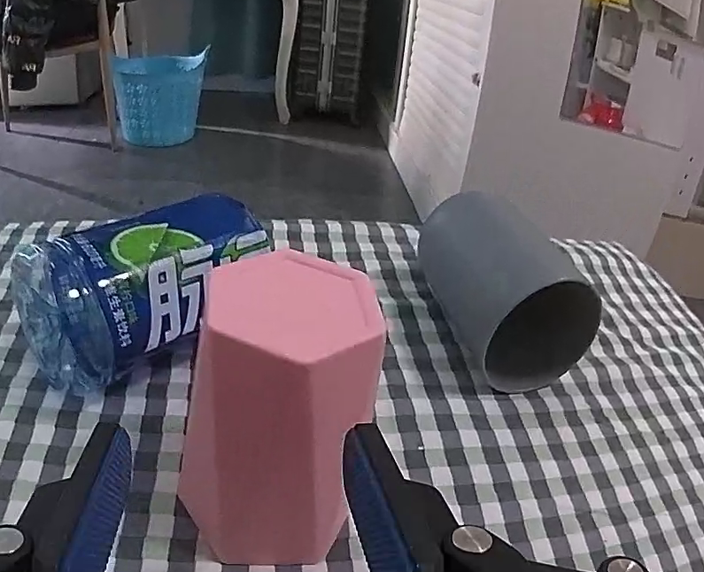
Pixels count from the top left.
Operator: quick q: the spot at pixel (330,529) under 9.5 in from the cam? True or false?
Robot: true
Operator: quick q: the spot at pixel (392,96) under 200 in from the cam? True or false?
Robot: true
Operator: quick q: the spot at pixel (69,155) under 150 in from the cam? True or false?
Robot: true
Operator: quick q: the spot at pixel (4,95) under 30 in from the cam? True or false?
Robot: false
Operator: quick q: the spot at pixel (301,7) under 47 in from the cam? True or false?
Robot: false
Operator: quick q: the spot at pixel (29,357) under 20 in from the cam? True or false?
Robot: true
